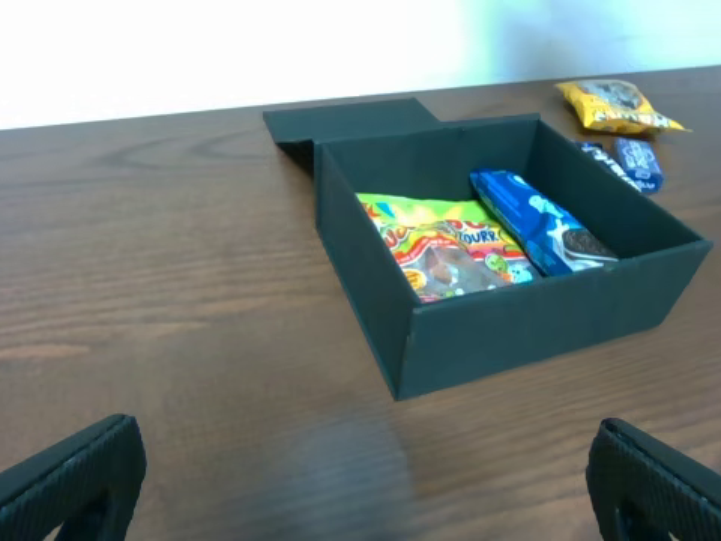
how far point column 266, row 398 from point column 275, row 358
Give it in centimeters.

3.0 cm.

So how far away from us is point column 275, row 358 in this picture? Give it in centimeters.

30.7 cm.

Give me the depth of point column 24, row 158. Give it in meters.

0.478 m.

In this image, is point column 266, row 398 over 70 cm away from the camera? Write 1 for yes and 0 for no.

0

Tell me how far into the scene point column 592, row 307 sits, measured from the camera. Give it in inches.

11.3 in.

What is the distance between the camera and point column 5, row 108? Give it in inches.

20.6 in.

